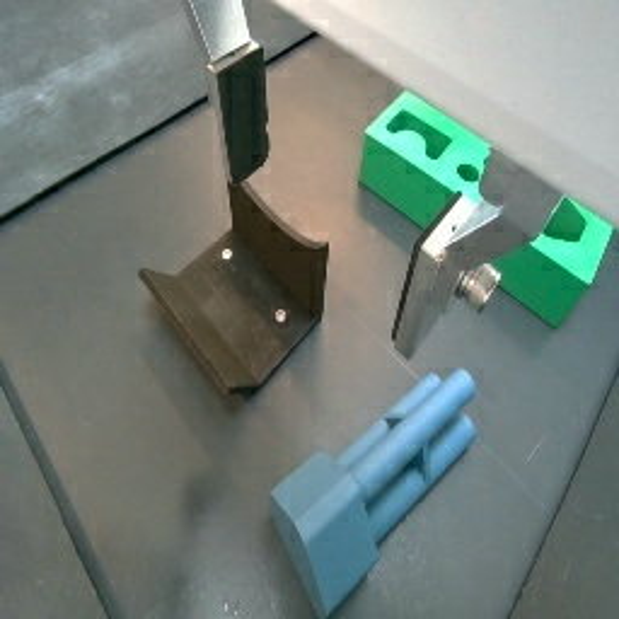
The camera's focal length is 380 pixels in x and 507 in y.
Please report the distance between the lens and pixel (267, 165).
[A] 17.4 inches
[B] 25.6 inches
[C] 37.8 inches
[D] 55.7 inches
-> [A]
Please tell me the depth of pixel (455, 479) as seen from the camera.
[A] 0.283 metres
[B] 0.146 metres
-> [A]
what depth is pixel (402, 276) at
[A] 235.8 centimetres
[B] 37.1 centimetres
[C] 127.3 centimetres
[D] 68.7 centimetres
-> [B]
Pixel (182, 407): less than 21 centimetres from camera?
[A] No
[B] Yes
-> [A]
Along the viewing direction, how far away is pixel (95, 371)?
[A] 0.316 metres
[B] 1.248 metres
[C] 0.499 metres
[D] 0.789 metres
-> [A]
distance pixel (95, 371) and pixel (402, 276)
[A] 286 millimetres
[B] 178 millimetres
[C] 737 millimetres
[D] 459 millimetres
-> [A]
